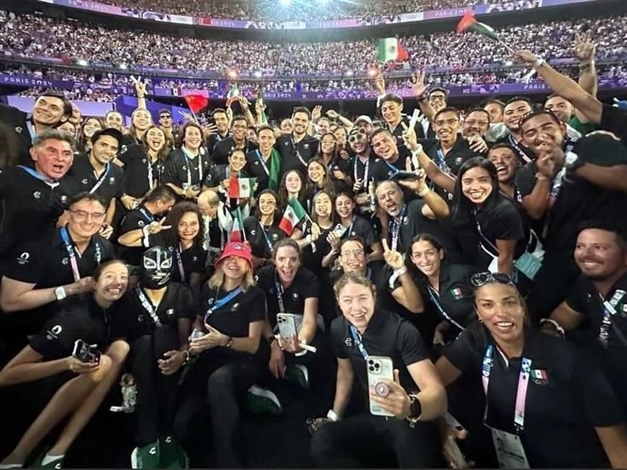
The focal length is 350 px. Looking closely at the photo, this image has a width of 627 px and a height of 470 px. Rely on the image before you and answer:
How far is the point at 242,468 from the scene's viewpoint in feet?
3.74

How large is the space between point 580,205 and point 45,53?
232 centimetres

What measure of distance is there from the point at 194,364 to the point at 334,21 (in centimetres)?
168

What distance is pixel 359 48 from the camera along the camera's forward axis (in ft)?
5.62

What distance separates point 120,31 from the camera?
5.28 ft

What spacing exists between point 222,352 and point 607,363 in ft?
4.55

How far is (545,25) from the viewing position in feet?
4.78

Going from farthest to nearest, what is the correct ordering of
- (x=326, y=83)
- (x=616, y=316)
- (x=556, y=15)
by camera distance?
(x=326, y=83)
(x=556, y=15)
(x=616, y=316)

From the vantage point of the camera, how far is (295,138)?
2.27 m

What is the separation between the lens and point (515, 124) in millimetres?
1613

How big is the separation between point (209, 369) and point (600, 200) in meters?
1.62

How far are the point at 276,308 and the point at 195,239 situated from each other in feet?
1.78

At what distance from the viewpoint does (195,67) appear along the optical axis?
187 centimetres

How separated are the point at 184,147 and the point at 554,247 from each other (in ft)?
7.20

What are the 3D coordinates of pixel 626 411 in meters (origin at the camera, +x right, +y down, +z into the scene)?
(0.94, 0.53, 1.09)

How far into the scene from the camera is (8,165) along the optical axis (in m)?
1.19

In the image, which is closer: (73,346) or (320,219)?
(73,346)

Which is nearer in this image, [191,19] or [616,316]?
[616,316]

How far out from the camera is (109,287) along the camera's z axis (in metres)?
1.28

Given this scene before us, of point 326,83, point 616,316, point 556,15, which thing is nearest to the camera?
point 616,316

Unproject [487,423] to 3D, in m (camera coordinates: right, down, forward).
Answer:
(0.57, 0.62, 1.17)

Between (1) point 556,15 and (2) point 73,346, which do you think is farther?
(1) point 556,15

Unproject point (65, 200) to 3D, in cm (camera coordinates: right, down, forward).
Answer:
(-94, -13, 127)
